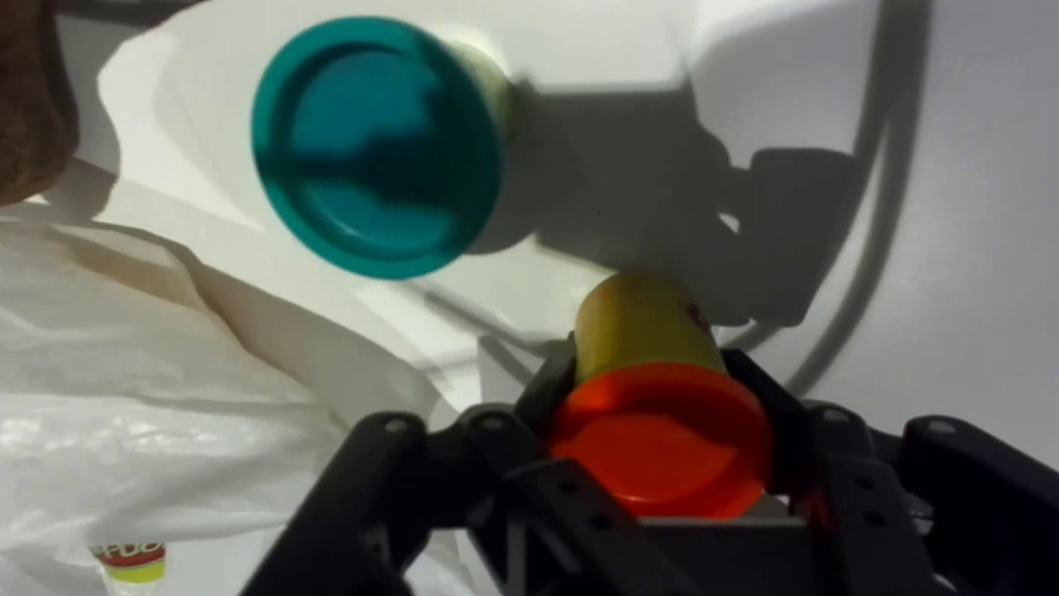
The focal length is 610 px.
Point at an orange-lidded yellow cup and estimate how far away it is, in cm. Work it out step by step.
Location: (662, 448)
Edges: (577, 380), (767, 422)
Apparent size = sqrt((767 - 577)^2 + (422 - 380)^2) = 195 px
Actual size: about 4.2 cm
Depth = focal length * actual size / apparent size = 610 * 4.2 / 195 = 13.1 cm
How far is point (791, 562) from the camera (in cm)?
8.8
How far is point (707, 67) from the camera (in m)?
0.15
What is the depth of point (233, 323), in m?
0.21
